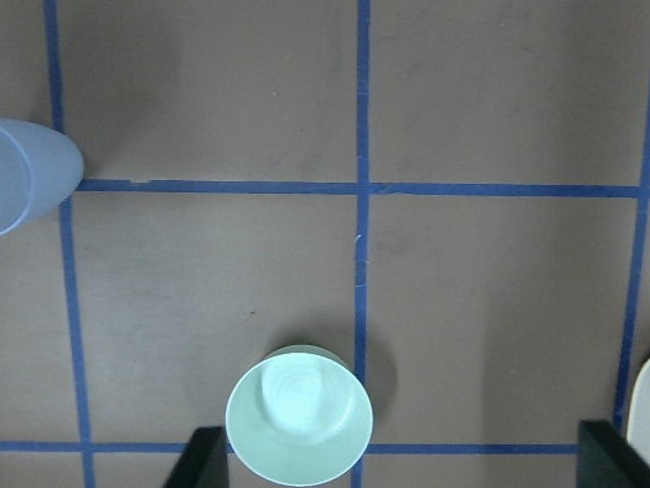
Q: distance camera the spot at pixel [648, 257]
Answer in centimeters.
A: About 47.9 centimetres from the camera.
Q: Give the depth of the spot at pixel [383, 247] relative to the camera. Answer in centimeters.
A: About 48.4 centimetres.
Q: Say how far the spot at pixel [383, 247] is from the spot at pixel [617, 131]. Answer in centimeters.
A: They're about 21.3 centimetres apart.
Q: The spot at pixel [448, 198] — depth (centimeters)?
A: Around 47.3 centimetres.
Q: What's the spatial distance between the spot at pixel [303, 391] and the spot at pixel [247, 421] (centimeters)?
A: 5.4 centimetres or so.
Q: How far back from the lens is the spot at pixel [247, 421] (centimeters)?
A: About 50.2 centimetres.
